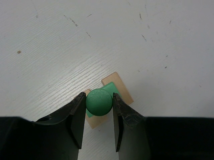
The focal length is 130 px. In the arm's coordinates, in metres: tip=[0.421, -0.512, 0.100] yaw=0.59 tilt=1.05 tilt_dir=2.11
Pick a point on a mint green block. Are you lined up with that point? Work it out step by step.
Mint green block: at (113, 88)
Spot straight below the gripper: (99, 95)
Error right in the picture ~ 0.023 m
Error up in the picture ~ 0.015 m
Picture right, in the arm's axes = (cos(yaw), sin(yaw)) = (cos(0.59), sin(0.59)) = (0.831, 0.556)
Picture up, in the arm's axes = (-sin(yaw), cos(yaw)) = (-0.556, 0.831)
Move = error right * picture right + error up * picture up = 0.023 * (0.831, 0.556) + 0.015 * (-0.556, 0.831) = (0.011, 0.025) m
New position = tip + move = (0.421, -0.512) + (0.011, 0.025) = (0.432, -0.487) m
Length of the move = sqrt(0.011**2 + 0.025**2) = 0.027 m
Lined up (within 0.02 m)? 0.027 >= 0.02, so no
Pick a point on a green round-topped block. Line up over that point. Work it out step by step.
Green round-topped block: at (99, 102)
Spot straight below the gripper: (99, 95)
Error right in the picture ~ -0.001 m
Error up in the picture ~ -0.007 m
Picture right, in the arm's axes = (cos(yaw), sin(yaw)) = (cos(0.59), sin(0.59)) = (0.831, 0.556)
Picture up, in the arm's axes = (-sin(yaw), cos(yaw)) = (-0.556, 0.831)
Move = error right * picture right + error up * picture up = -0.001 * (0.831, 0.556) + (-0.007) * (-0.556, 0.831) = (0.003, -0.006) m
New position = tip + move = (0.421, -0.512) + (0.003, -0.006) = (0.424, -0.518) m
Length of the move = sqrt(0.003**2 + (-0.006)**2) = 0.007 m
Lined up before moving (within 0.02 m)? 0.007 < 0.02, so yes
